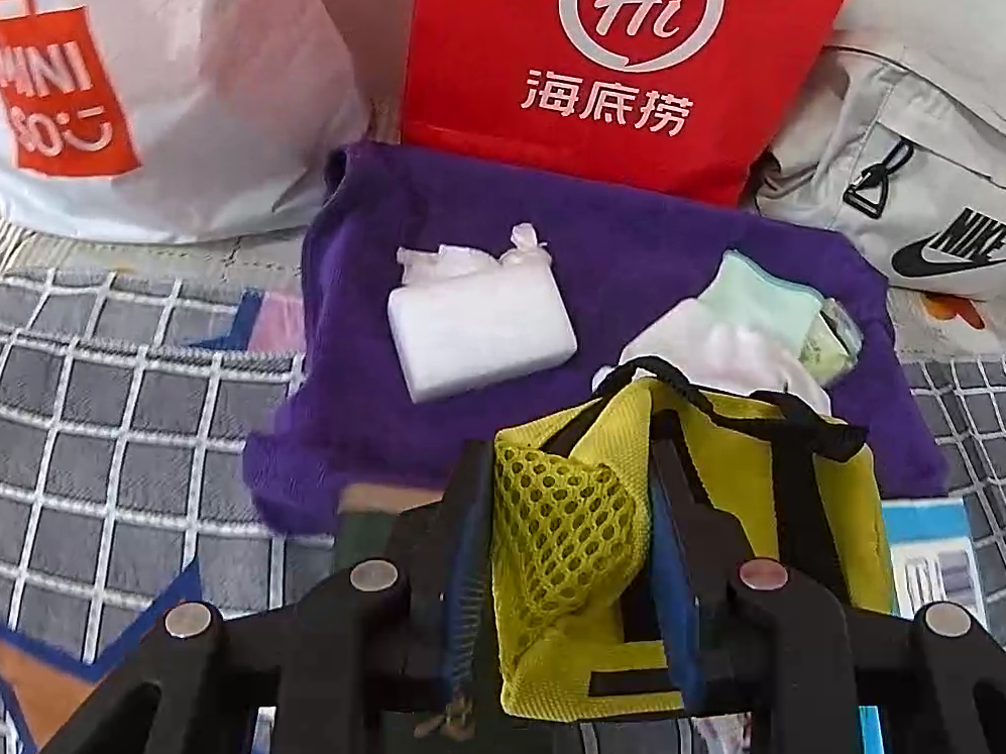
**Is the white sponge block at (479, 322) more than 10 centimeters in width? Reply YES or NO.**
NO

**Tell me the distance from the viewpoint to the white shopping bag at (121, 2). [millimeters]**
~165 millimeters

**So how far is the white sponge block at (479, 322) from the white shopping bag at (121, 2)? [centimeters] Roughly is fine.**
~21 centimeters

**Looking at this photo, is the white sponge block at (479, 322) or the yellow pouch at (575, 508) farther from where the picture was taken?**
The white sponge block

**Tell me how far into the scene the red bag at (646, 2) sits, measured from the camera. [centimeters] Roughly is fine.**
~29 centimeters

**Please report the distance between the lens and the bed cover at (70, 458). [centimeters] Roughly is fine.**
~22 centimeters

